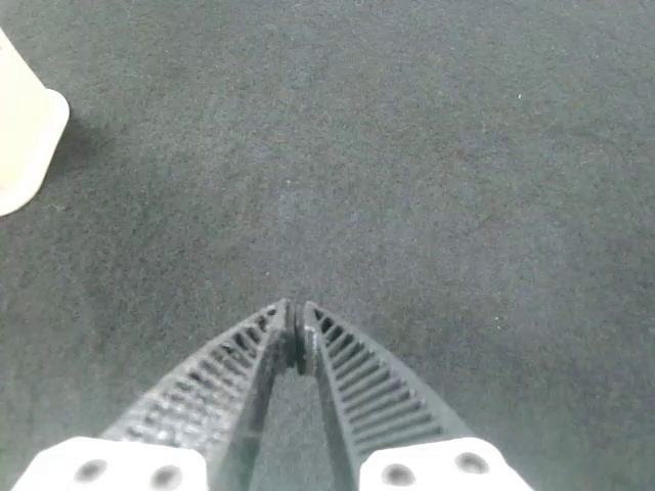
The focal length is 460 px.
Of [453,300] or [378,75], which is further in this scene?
[378,75]

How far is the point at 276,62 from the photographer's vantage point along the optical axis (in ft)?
0.739

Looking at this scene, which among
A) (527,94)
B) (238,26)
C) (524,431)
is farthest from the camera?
(238,26)

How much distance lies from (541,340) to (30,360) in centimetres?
18.9

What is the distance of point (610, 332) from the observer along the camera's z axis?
0.529 feet

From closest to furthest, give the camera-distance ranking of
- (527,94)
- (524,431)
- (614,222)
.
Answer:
(524,431) → (614,222) → (527,94)

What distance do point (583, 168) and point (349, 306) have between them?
0.357 feet

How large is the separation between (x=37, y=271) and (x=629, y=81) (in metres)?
0.265

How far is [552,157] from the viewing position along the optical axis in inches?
7.51

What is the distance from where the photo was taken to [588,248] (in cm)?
17.3

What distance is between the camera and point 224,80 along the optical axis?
0.736 feet

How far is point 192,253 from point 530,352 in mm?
132

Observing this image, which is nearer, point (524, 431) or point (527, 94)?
point (524, 431)

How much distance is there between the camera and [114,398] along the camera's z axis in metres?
0.169

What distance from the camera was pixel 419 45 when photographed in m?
0.222

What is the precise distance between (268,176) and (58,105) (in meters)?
0.112

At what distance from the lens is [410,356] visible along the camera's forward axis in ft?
0.541

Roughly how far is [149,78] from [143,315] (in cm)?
12.0

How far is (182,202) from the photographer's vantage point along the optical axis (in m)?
0.199

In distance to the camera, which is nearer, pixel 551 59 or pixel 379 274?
pixel 379 274

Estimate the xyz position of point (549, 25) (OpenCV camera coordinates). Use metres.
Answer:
(0.107, -0.101, 0.220)

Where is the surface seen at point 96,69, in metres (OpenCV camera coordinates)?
(-0.113, -0.086, 0.235)

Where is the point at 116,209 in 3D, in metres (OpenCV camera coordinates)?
(-0.089, -0.013, 0.201)
